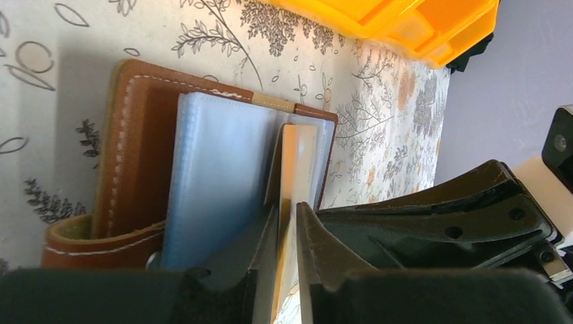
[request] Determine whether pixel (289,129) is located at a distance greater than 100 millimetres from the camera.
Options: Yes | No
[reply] Yes
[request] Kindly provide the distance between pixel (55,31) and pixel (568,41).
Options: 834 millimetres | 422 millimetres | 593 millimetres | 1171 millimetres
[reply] 834 millimetres
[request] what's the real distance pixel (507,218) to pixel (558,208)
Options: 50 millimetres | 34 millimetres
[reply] 34 millimetres
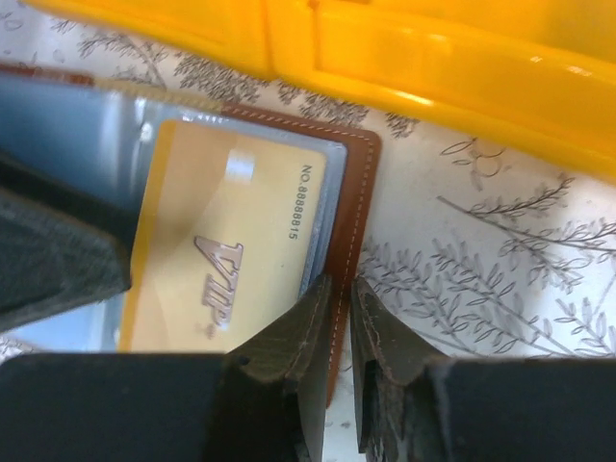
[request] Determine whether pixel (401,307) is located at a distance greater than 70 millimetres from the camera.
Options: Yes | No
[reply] Yes
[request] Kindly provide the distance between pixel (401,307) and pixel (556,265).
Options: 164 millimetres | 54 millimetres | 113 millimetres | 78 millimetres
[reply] 54 millimetres
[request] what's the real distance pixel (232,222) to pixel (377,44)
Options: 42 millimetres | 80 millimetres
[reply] 80 millimetres
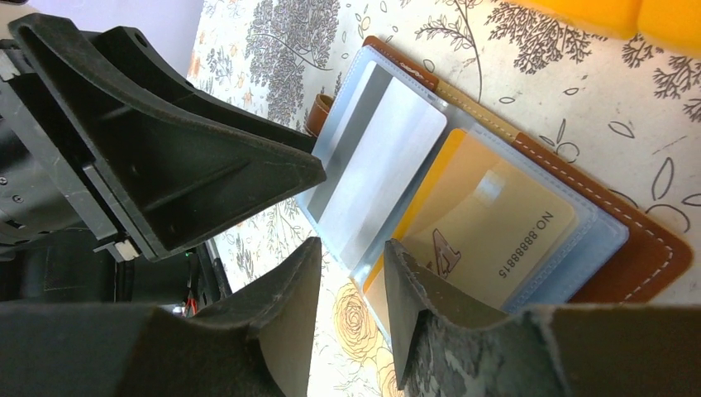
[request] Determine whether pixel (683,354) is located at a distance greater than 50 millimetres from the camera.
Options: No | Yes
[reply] No
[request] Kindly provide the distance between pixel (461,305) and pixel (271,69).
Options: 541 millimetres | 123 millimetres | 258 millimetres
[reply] 258 millimetres
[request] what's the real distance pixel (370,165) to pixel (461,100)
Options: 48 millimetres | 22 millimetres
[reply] 48 millimetres
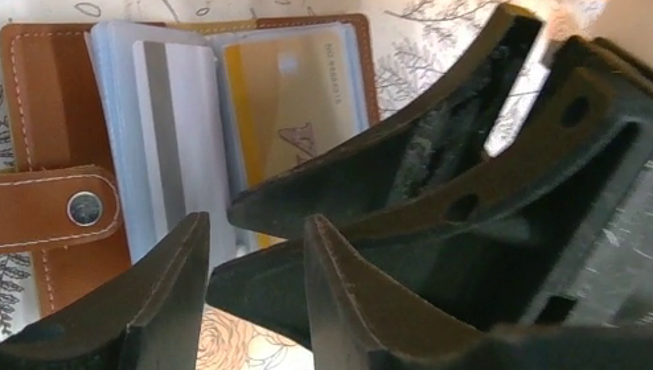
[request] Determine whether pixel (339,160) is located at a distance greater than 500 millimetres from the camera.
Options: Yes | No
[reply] No
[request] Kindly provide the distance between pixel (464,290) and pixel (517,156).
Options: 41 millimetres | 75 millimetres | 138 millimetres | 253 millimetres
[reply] 41 millimetres
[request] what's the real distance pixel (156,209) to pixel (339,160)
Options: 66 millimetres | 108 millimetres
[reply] 66 millimetres
